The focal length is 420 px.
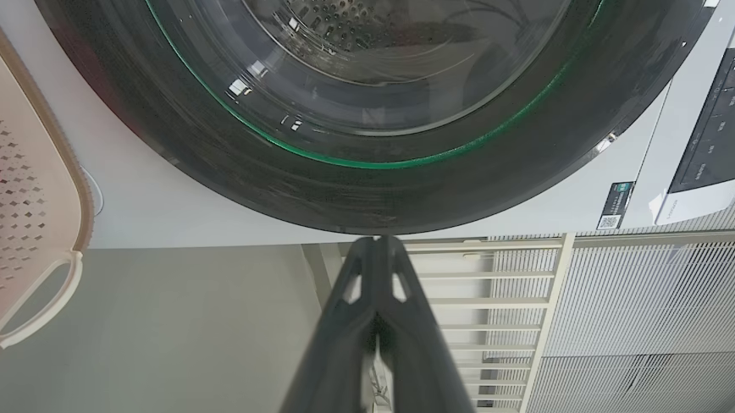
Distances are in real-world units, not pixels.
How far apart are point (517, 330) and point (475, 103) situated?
5.630ft

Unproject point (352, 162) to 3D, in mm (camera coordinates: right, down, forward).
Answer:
(-14, -43, 403)

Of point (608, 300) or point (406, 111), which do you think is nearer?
point (406, 111)

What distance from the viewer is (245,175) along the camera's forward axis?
15.49 inches

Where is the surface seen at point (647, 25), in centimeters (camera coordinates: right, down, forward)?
(19.3, -12.5, 27.5)

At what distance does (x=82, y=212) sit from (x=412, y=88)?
1.208 feet

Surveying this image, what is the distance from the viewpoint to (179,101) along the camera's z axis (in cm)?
36.0

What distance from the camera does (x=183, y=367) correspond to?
934 millimetres

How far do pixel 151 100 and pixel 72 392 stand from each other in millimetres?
520

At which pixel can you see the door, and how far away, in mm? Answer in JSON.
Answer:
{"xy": [189, 130], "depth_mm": 372}

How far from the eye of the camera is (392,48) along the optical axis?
1.251 feet

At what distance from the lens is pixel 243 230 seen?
45.4cm

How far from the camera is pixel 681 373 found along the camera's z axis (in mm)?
2170

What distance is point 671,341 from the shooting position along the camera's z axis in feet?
6.50

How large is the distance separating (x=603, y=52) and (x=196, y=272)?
0.92m

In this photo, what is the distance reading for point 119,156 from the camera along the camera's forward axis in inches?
16.53

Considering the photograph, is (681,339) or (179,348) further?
(681,339)
